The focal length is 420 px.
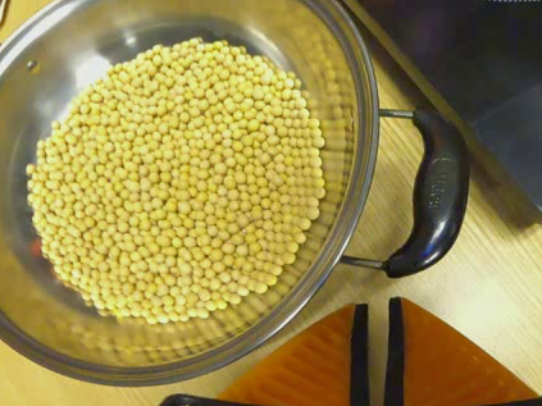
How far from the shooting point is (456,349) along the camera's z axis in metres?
0.103

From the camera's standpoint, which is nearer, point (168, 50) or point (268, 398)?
point (268, 398)

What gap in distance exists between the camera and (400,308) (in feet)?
0.442

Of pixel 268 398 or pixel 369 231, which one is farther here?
pixel 369 231

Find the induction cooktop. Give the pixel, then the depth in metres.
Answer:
(509, 19), 0.173 metres

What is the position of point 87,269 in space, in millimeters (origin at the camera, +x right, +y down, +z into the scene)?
(-106, 48, 215)

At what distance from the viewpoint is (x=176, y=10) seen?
0.233 m

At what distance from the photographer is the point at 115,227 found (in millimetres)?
222

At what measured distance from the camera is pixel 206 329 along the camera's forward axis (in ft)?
0.596

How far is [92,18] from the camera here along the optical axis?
0.752 feet

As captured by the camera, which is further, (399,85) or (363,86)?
(399,85)

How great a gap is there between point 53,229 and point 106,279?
51 millimetres

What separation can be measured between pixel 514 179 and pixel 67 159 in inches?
9.97

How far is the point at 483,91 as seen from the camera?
16.5cm

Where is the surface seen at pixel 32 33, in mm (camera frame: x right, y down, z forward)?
(-169, -110, 217)

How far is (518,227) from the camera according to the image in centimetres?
17.8

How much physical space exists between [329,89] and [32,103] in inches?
8.04

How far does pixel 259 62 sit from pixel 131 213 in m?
0.126
